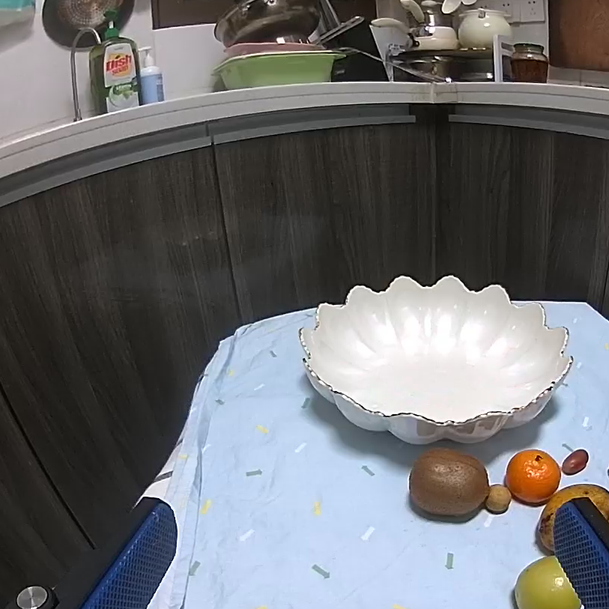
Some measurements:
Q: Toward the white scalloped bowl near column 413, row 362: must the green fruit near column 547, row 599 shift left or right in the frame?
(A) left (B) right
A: (A) left
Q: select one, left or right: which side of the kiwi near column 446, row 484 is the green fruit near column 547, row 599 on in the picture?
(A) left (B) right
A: (B) right
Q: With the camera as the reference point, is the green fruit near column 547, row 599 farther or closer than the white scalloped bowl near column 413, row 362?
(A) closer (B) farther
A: (A) closer
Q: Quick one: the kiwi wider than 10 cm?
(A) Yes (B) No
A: (B) No
